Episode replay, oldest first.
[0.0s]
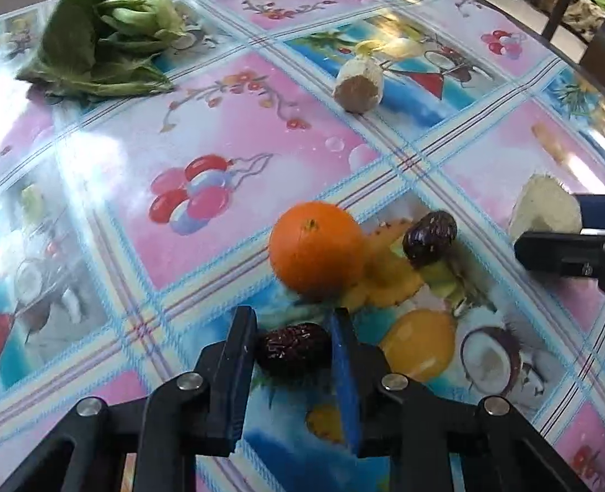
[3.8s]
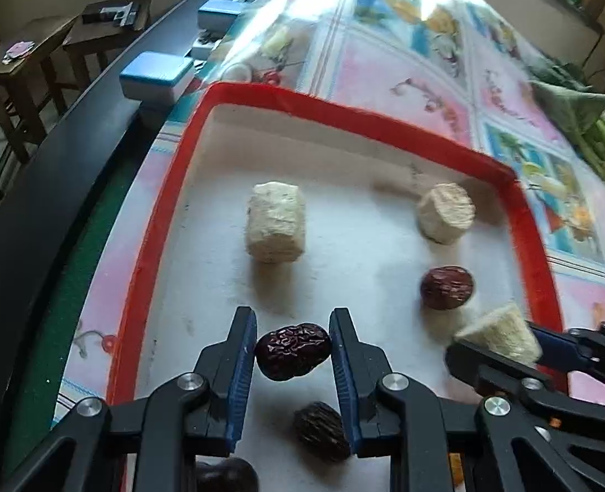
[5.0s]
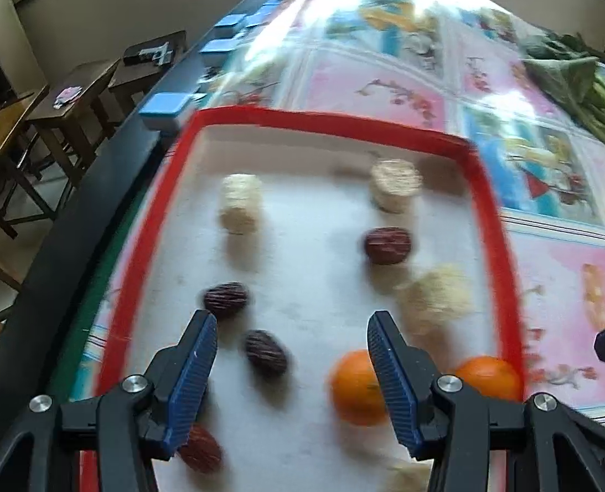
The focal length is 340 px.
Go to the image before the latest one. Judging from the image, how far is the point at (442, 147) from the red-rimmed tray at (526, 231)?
3.0 inches
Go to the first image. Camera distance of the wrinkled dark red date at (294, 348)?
4.5 inches
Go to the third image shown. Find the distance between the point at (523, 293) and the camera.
7.3 inches
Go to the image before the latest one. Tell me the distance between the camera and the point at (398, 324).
6.0 inches
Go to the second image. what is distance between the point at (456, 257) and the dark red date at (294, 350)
4.6 inches
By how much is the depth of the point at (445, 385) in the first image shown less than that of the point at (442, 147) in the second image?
2.5 inches
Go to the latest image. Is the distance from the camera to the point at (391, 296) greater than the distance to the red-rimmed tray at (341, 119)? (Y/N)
N
